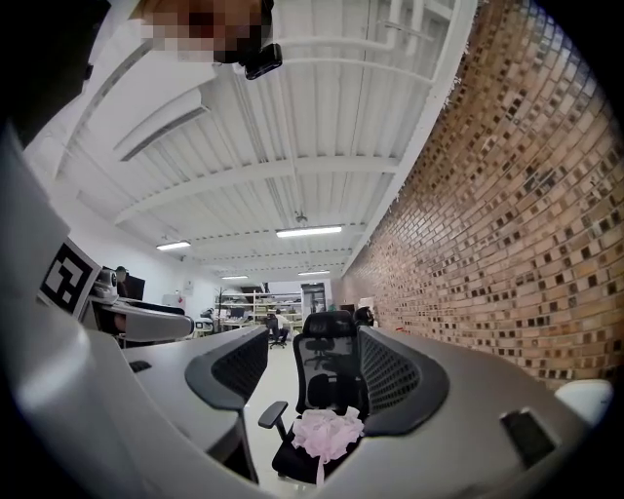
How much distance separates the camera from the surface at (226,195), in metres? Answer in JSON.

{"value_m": 2.132}

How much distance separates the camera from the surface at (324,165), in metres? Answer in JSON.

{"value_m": 1.667}

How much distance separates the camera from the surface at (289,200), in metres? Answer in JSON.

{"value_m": 2.428}

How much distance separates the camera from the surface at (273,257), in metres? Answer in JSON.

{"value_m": 4.755}

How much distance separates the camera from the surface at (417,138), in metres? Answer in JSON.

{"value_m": 1.106}

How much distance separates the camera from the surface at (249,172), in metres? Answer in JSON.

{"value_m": 1.676}

